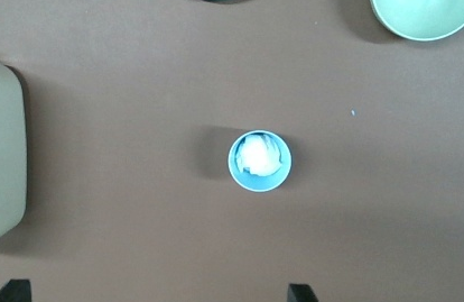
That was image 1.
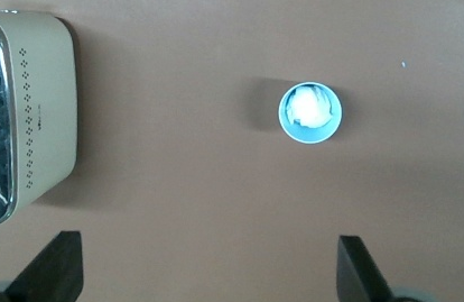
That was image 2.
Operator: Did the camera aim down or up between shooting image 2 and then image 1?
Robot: Up
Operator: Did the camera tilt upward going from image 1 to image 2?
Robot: No
